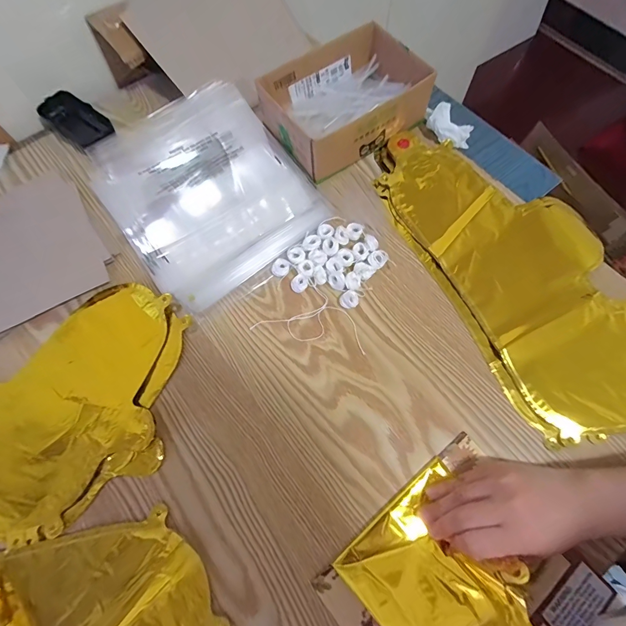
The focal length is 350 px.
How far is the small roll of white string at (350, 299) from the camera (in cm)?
38.5
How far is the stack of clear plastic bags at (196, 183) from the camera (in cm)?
43.4
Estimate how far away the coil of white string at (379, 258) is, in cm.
39.9
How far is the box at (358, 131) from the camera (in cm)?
45.0
